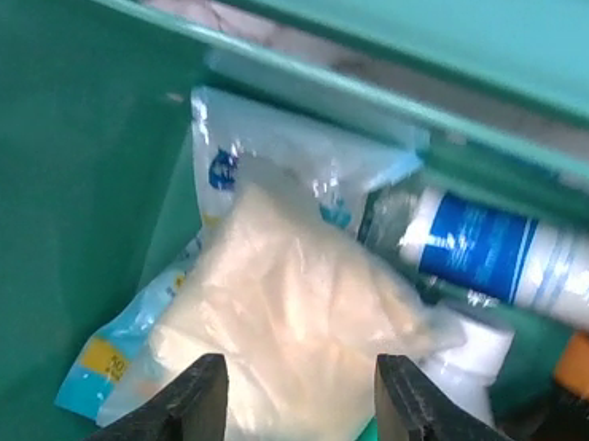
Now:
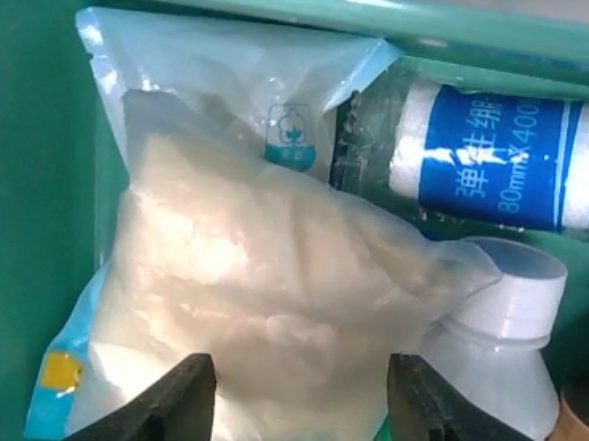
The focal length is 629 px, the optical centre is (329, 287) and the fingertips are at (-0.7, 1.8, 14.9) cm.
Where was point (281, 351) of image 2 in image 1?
[300, 359]
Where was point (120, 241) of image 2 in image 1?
[204, 256]
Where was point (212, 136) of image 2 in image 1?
[287, 191]
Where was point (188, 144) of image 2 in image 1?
[276, 195]
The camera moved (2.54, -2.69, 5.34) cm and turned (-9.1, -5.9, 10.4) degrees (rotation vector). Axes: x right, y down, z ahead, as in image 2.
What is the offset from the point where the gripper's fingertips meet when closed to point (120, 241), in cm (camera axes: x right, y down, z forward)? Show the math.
In image 1: (204, 256)
Lens distortion: small
Without the rotation = (204, 256) rotated by (9.1, 5.9, -10.4) degrees = (256, 173)
Parallax in x = 256 - 120 = 136 px
Pixels from centre = 256 - 329 = -73 px
Depth = (focal length * move right - pixels from centre * move ahead) / parallax = (629 * 2.54 - (-73) * 5.34) / 136 = (1597.66 - (-389.82)) / 136 = 1987.48 / 136 = 14.6 cm
Right of the camera = (x - centre x) * depth / focal length = (120 - 329) * 14.6 / 629 = -4.9 cm
Down from the camera = (y - centre y) * depth / focal length = (241 - 287) * 14.6 / 629 = -1.1 cm
From the fingertips = (right, down, depth) - fingertips = (-4.9, -1.1, 14.6) - (-0.7, 1.8, 14.9) = (-4.2, -2.9, -0.3) cm
If I closed now, would that point be between the fingertips? no
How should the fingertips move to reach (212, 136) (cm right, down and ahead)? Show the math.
In image 1: (287, 191)
Lens distortion: small
Without the rotation = (287, 191) rotated by (9.1, 5.9, -10.4) degrees = (325, 90)
Parallax in x = 325 - 212 = 113 px
Pixels from centre = 325 - 329 = -4 px
Depth = (focal length * move right - pixels from centre * move ahead) / parallax = (629 * 2.54 - (-4) * 5.34) / 113 = (1597.66 - (-21.36)) / 113 = 1619.02 / 113 = 14.3 cm
Right of the camera = (x - centre x) * depth / focal length = (212 - 329) * 14.3 / 629 = -2.7 cm
Down from the camera = (y - centre y) * depth / focal length = (136 - 287) * 14.3 / 629 = -3.4 cm
From the fingertips = (right, down, depth) - fingertips = (-2.7, -3.4, 14.3) - (-0.7, 1.8, 14.9) = (-2.0, -5.2, -0.6) cm
If I closed now, would that point be between the fingertips? no
